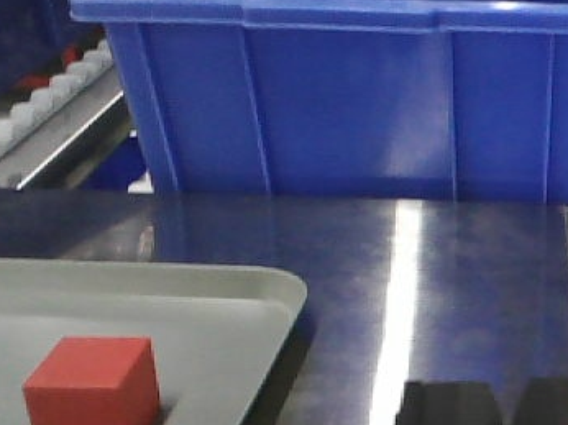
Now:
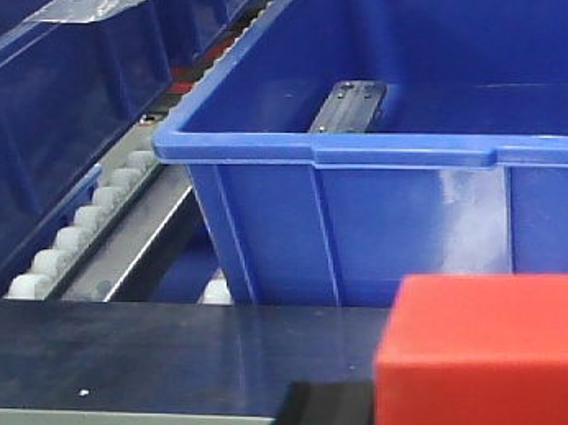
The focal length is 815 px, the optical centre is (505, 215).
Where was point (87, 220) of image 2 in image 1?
[3, 131]
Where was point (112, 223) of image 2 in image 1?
[30, 133]
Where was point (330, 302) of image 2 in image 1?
[260, 190]
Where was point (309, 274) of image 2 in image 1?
[238, 160]
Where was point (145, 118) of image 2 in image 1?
[71, 52]
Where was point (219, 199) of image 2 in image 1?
[140, 64]
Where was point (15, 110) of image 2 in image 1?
out of view
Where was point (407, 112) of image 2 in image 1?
hidden
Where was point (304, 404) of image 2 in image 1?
on the gripper
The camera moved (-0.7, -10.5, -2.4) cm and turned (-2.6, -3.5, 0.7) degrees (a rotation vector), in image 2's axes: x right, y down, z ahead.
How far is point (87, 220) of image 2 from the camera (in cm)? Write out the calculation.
Match in image 1: (3, 131)
Lens distortion: too large to triangulate
Depth ~ 76.6 cm
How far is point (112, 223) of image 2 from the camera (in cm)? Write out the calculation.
Match in image 1: (30, 133)
Lens distortion: too large to triangulate
Depth ~ 78.0 cm
